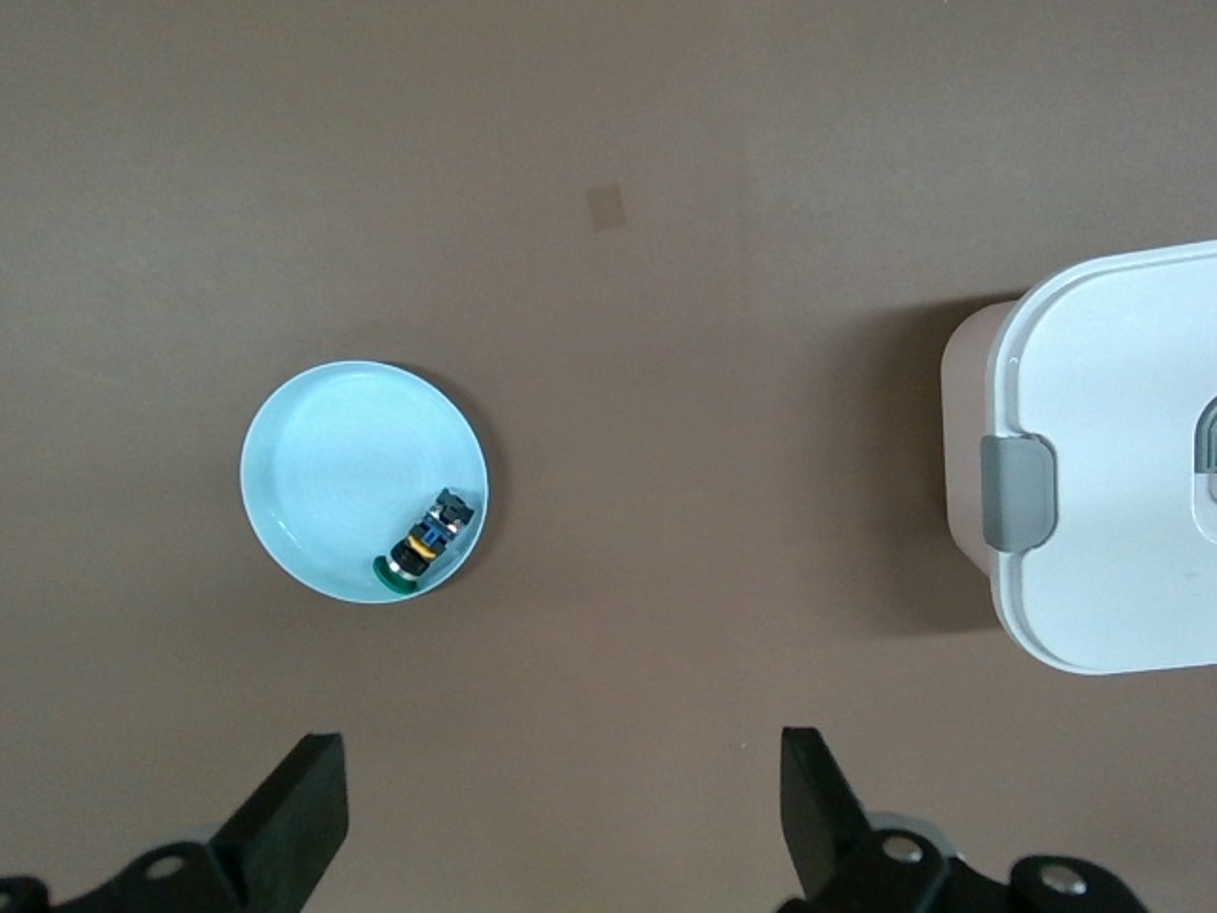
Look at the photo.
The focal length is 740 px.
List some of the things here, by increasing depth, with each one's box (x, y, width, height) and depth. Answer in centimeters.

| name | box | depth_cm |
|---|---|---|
| white plastic storage box | [941, 242, 276, 431] | 39.1 |
| small toy figure | [373, 489, 100, 104] | 54.3 |
| light blue plate | [240, 361, 249, 242] | 56.2 |

